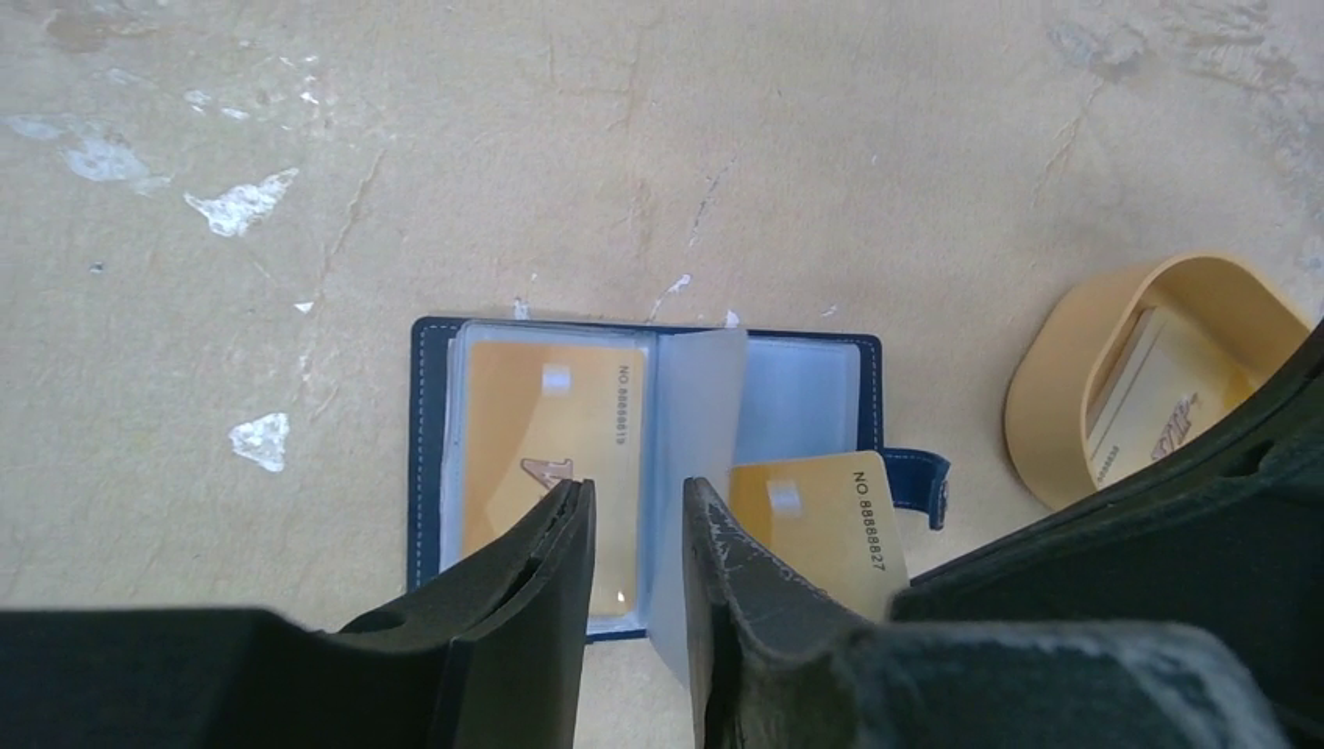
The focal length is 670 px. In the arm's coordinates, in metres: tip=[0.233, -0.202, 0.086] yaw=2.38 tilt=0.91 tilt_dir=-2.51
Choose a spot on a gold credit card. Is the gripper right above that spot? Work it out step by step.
Gold credit card: at (553, 409)
Spot straight below the gripper: (595, 468)
Gap right in the image ≈ -0.014 m
Gap up in the image ≈ 0.019 m
Image right, in the arm's axes = (cos(yaw), sin(yaw)) = (cos(2.38), sin(2.38)) = (-0.724, 0.690)
Image up, in the arm's axes = (-sin(yaw), cos(yaw)) = (-0.690, -0.724)
Move = gap right · image right + gap up · image up = -0.014 · (-0.724, 0.690) + 0.019 · (-0.690, -0.724) = (-0.003, -0.023) m
Target = tip + move = (0.233, -0.202) + (-0.003, -0.023) = (0.230, -0.225) m
Distance to move = √((-0.003)² + (-0.023)²) = 0.023 m
Lined up (within 0.02 m)? 0.023 ≥ 0.02, so no
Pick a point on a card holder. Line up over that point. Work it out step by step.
Card holder: at (806, 386)
Spot straight below the gripper: (595, 468)
Gap right in the image ≈ 0.070 m
Gap up in the image ≈ 0.028 m
Image right, in the arm's axes = (cos(yaw), sin(yaw)) = (cos(2.38), sin(2.38)) = (-0.724, 0.690)
Image up, in the arm's axes = (-sin(yaw), cos(yaw)) = (-0.690, -0.724)
Move = gap right · image right + gap up · image up = 0.070 · (-0.724, 0.690) + 0.028 · (-0.690, -0.724) = (-0.070, 0.028) m
Target = tip + move = (0.233, -0.202) + (-0.070, 0.028) = (0.163, -0.174) m
Distance to move = √((-0.070)² + 0.028²) = 0.075 m
Already lined up (within 0.02 m)? 0.075 ≥ 0.02, so no
